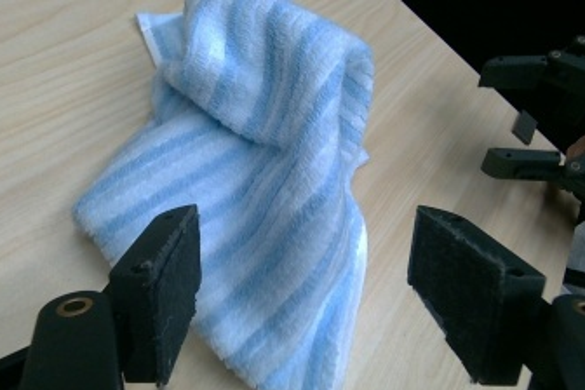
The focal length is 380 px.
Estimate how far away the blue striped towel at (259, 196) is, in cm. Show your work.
True size ≈ 12.5 cm
Edges: (109, 166), (361, 217)
Apparent size = sqrt((361 - 109)^2 + (217 - 166)^2) = 257 px
Depth = focal length * true size / apparent size = 380 * 12.5 / 257 = 18.5 cm
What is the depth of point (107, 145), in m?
0.199
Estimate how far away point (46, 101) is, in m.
0.196
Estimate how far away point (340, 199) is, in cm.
15.1
